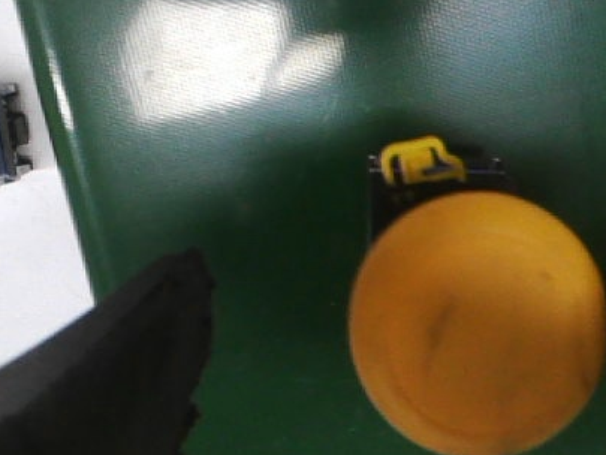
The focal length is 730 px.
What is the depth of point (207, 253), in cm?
18.1
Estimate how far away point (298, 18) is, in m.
0.17
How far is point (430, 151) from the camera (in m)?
0.17
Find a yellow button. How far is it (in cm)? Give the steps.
Pixel: (478, 304)
Opposite edges: (349, 325), (605, 325)
Size in the image = 605 − 349 = 256 px
True size ≈ 4.2 cm
Depth = focal length × true size ÷ size in the image = 730 × 4.2 ÷ 256 = 12.0 cm
